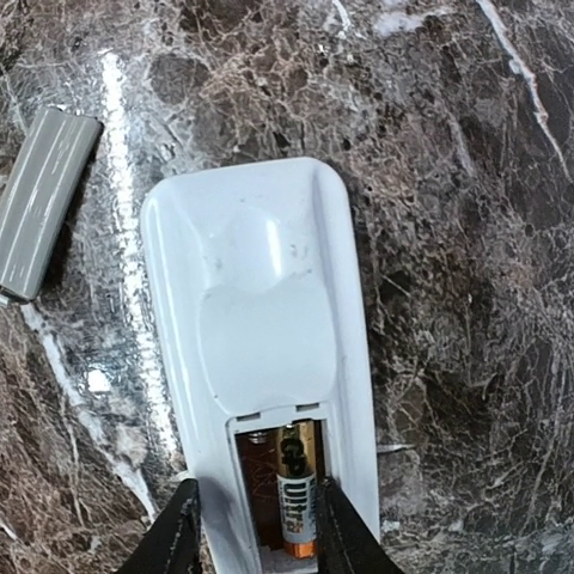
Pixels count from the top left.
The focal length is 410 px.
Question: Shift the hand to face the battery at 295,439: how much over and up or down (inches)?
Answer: Right: 0.3 inches; up: 0.7 inches

